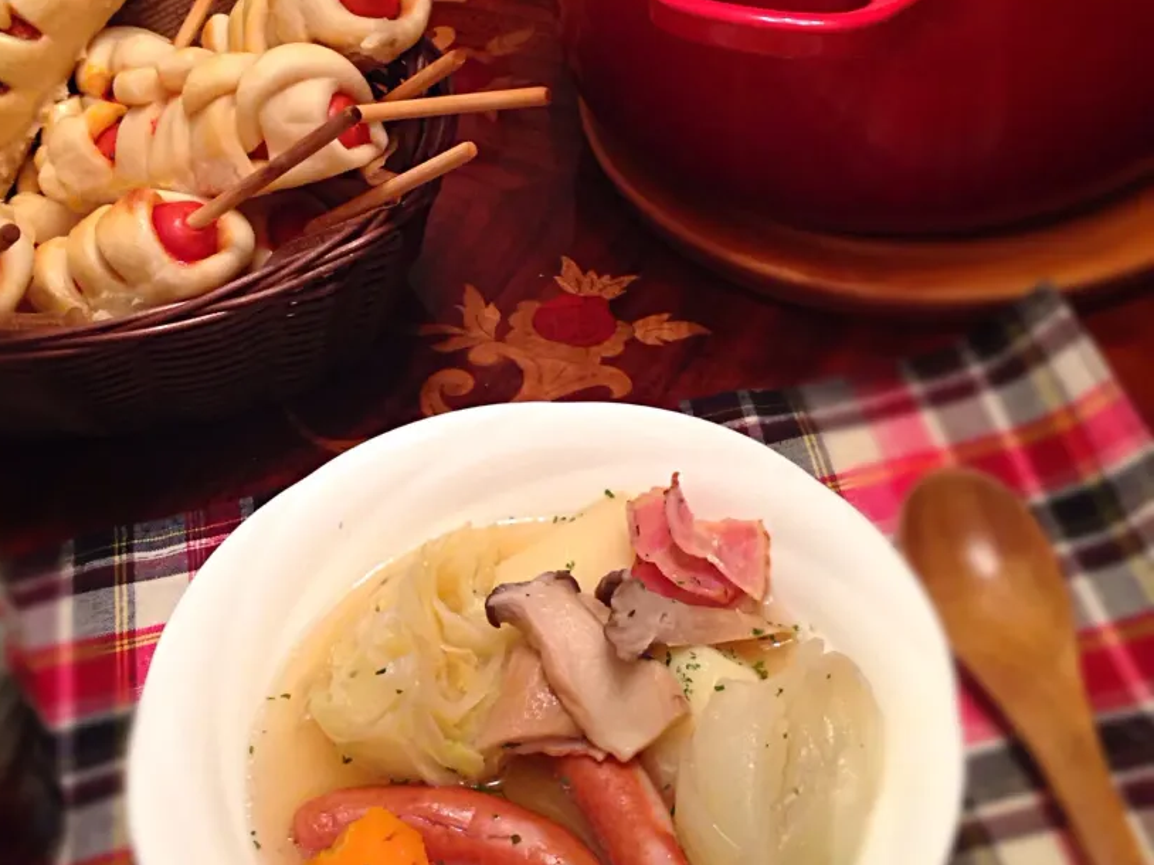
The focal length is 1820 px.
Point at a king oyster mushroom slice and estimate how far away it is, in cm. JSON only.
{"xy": [590, 665], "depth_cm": 45.6}
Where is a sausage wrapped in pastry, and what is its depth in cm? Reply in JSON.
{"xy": [17, 30], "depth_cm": 58.6}
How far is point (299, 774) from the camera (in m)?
0.466
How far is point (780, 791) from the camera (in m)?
0.428
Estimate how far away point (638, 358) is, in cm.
59.2
